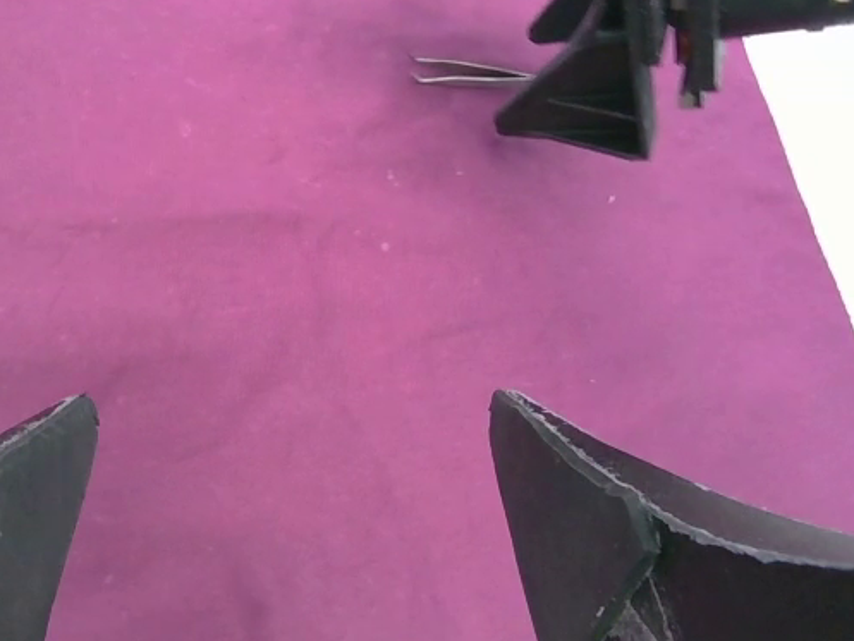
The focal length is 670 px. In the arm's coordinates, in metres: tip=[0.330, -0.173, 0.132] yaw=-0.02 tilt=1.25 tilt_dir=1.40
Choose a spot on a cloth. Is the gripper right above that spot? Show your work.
Cloth: at (150, 174)
Where the gripper would land: (172, 466)
Gap right in the picture: about -0.020 m
Gap up in the picture: about 0.118 m
Picture right, in the arm's axes = (cos(yaw), sin(yaw)) = (cos(-0.02), sin(-0.02)) = (1.000, -0.020)
Picture up, in the arm's axes = (-sin(yaw), cos(yaw)) = (0.020, 1.000)
Move = gap right * picture right + gap up * picture up = -0.020 * (1.000, -0.020) + 0.118 * (0.020, 1.000) = (-0.018, 0.118) m
Target = tip + move = (0.330, -0.173) + (-0.018, 0.118) = (0.312, -0.055) m
Distance to move = sqrt((-0.018)^2 + 0.118^2) = 0.119 m
Lined up (within 0.02 m)? 0.119 >= 0.02, so no
